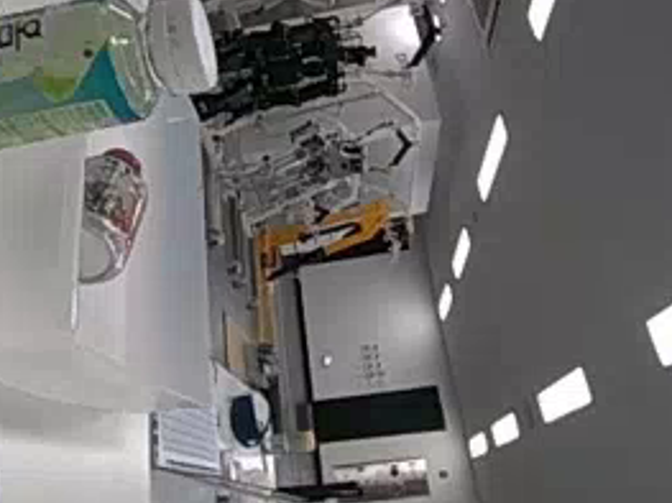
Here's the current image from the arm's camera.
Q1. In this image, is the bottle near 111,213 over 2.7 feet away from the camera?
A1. No.

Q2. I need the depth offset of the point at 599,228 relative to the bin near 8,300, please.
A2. 11.9 feet.

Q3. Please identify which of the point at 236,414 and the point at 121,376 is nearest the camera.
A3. The point at 121,376.

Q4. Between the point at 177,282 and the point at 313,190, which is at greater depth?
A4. The point at 313,190.

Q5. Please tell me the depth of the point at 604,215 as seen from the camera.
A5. 12.5 feet.

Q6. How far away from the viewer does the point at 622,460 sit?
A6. 12.8 feet.

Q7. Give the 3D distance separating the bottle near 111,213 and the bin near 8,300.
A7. 0.4 feet.

